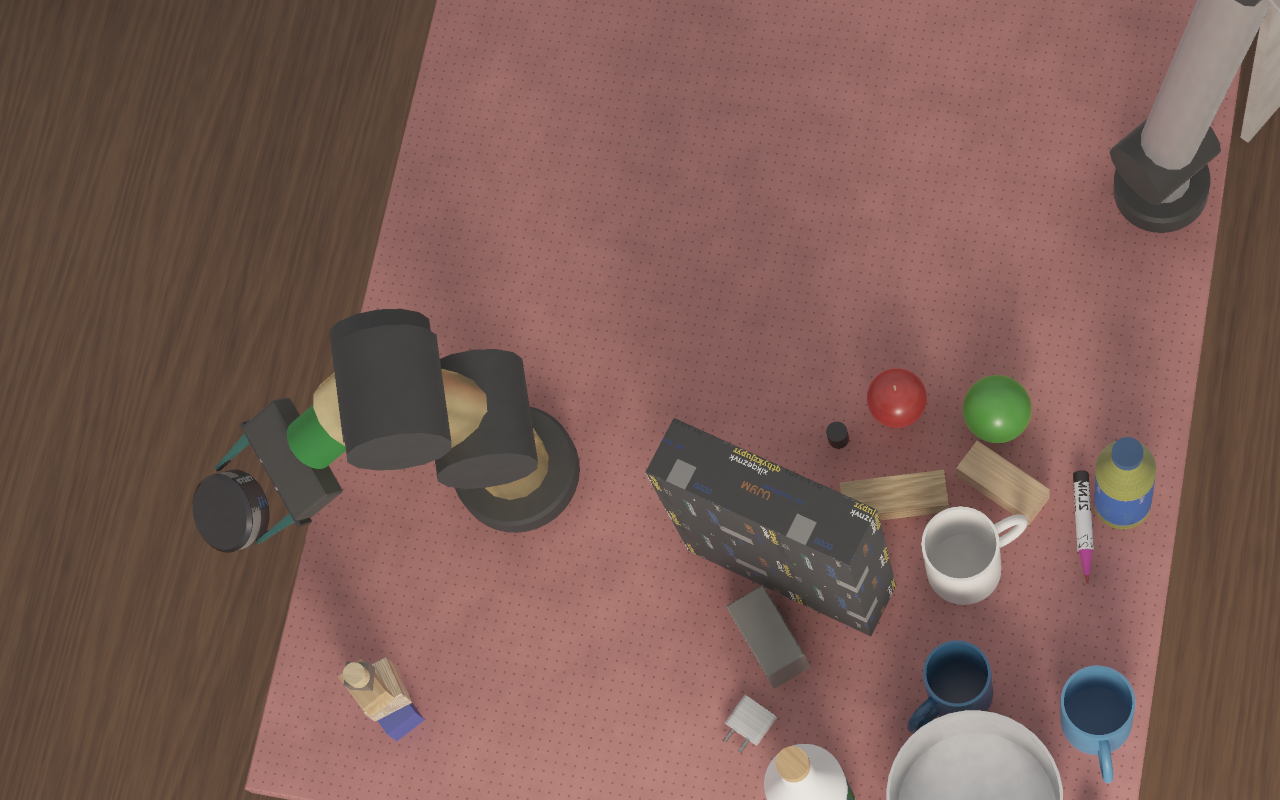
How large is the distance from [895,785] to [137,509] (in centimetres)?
166.0

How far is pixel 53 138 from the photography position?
3945 millimetres

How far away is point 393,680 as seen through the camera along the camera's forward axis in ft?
8.220

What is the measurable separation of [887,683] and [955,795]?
0.439 feet

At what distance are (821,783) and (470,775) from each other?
0.450m

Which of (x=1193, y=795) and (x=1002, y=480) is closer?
(x=1002, y=480)

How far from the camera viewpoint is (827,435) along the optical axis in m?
2.575

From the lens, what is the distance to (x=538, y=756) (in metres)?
2.543

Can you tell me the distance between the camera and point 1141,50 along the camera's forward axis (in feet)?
8.801

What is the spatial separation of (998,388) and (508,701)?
1.988ft

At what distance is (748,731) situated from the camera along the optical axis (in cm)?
250.3

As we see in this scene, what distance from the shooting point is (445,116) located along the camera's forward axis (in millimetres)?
2793

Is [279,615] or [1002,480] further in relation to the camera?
[279,615]

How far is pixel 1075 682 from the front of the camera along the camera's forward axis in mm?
2416

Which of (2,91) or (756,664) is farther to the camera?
(2,91)

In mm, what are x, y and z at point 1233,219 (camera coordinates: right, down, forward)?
(871, -265, 3587)

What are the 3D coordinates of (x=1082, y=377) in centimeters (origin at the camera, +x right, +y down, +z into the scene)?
(46.6, -2.4, 257.8)

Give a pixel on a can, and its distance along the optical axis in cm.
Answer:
[230,510], 257.8 cm

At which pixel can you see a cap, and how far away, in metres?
(837, 435), 2.573 metres
